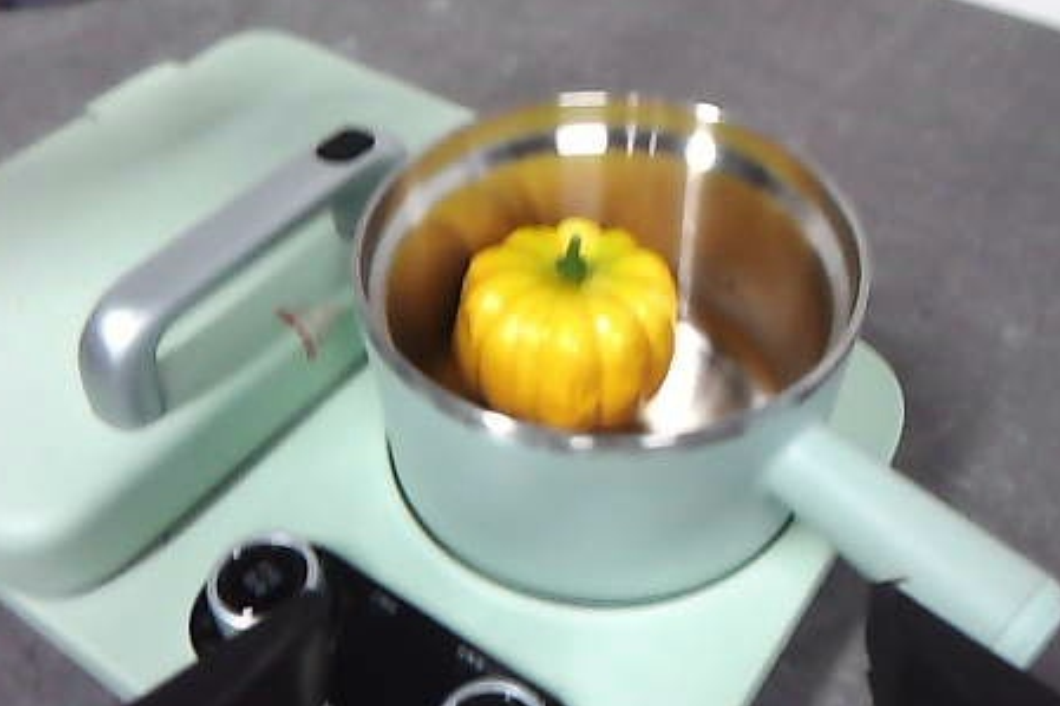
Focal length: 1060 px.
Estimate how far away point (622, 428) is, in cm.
38.0
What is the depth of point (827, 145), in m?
0.591
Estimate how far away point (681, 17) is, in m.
0.678
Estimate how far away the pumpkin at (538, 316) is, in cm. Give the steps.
Real span ≈ 7.5 cm
Opposite edges: (460, 301), (673, 344)
Apparent span = √((673 − 460)² + (344 − 301)²) = 217 px
Depth = focal length × real span ÷ apparent span = 1060 × 7.5 ÷ 217 = 36.6 cm
